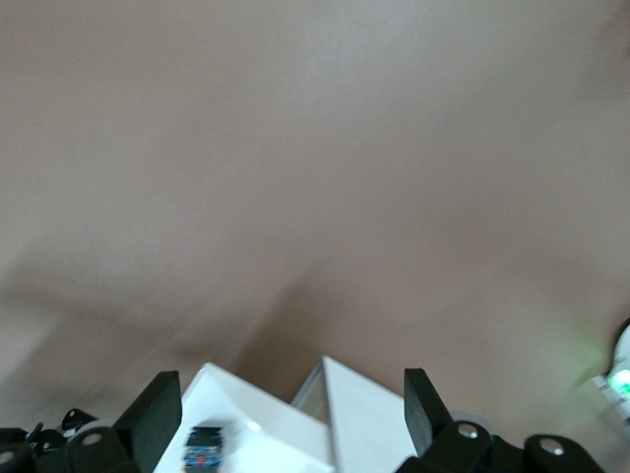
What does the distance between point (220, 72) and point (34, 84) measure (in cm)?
22.4

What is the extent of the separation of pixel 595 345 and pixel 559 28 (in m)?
0.456

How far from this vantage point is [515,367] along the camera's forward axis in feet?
1.897

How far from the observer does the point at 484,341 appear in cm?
56.6

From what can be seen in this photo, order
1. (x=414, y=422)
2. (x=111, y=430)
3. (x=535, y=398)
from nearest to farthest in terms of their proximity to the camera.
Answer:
1. (x=111, y=430)
2. (x=414, y=422)
3. (x=535, y=398)

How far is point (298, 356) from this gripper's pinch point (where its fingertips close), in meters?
0.409

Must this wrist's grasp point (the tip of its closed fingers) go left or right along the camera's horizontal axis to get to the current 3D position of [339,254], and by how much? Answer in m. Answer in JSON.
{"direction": "right", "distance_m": 0.041}

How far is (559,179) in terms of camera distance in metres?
0.516

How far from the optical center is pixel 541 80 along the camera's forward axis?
485 mm

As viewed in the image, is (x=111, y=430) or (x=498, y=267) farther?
(x=498, y=267)

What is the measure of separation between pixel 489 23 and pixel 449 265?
31.3 centimetres

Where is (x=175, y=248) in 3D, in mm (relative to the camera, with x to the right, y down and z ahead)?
(-191, 15, 512)

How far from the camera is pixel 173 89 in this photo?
1.533ft

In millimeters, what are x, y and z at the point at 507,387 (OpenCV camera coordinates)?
(295, 232, 586)

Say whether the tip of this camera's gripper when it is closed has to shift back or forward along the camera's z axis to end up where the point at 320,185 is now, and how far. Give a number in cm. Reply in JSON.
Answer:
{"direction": "forward", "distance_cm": 33.9}

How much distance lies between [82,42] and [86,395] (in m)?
0.480

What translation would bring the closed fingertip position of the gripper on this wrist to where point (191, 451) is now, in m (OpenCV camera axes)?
(-0.117, 0.158, 0.220)

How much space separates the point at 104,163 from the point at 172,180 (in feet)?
0.286

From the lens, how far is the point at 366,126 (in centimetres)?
48.8

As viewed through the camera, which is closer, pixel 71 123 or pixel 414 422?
pixel 414 422

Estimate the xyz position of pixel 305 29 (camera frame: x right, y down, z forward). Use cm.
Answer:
(-1.4, -25.3, 45.9)

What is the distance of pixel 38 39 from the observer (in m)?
0.448

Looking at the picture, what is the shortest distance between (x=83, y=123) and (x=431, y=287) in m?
0.507

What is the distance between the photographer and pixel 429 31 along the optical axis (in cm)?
46.5

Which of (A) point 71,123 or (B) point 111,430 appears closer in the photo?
(B) point 111,430

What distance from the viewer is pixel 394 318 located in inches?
21.66

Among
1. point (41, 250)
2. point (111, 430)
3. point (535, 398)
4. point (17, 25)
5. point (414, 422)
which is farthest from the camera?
point (535, 398)
